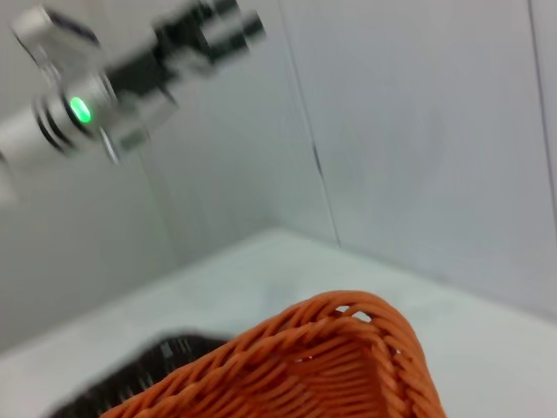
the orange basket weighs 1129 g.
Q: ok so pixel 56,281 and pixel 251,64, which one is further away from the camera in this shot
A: Pixel 56,281
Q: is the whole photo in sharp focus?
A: no, the near rim of the basket is fairly sharp but the robot arm and background are blurry.
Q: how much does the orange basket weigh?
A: the orange basket weighs 1129 g.
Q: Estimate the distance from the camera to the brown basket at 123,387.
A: 58.9 centimetres
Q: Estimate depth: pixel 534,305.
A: 59.2 centimetres
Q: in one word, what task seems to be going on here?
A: picking
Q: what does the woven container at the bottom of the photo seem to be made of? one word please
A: plastic
